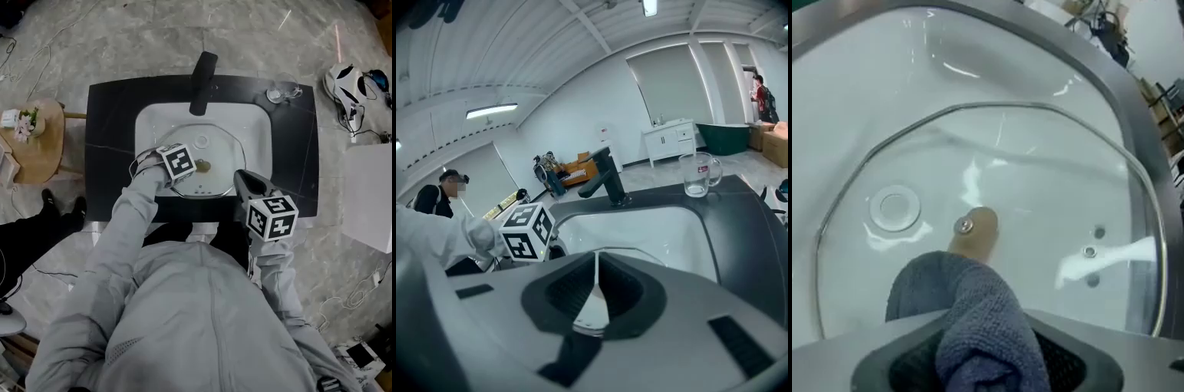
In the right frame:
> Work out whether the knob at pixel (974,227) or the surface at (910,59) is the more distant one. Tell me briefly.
The surface at (910,59) is deeper.
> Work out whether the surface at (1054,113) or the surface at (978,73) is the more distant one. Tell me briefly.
The surface at (978,73) is deeper.
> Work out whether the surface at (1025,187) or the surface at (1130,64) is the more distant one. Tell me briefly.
The surface at (1130,64) is deeper.
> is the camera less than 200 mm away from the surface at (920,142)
No
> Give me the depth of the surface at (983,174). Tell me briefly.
Around 250 mm.
